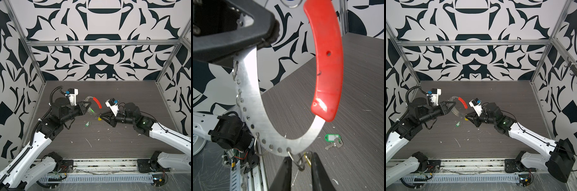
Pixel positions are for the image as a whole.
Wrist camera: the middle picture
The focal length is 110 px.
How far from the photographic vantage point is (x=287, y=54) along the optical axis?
65.8 centimetres

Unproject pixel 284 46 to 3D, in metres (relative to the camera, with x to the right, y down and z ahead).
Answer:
(-0.018, -0.267, 0.629)

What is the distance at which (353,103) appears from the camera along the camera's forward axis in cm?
34.8

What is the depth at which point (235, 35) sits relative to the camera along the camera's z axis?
9.2 cm

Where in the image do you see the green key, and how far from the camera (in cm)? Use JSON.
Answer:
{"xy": [331, 137], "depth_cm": 31.7}

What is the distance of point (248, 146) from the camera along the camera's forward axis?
0.437 meters

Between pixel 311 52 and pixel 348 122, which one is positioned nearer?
pixel 348 122

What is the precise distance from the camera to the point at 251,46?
9.5 centimetres

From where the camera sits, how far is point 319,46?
7.4 cm

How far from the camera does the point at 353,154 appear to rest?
10.42 inches

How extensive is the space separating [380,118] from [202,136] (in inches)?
20.83

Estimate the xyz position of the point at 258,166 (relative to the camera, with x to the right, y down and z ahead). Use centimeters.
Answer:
(-10.1, 22.7, 38.1)

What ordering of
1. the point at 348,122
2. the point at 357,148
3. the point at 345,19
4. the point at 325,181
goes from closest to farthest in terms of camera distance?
the point at 325,181
the point at 357,148
the point at 348,122
the point at 345,19

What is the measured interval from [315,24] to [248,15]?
0.184 feet

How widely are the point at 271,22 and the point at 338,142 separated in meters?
0.322

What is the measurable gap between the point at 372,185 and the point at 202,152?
68.6 centimetres

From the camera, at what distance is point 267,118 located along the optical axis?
0.317ft

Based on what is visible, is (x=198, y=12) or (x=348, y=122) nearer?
(x=198, y=12)
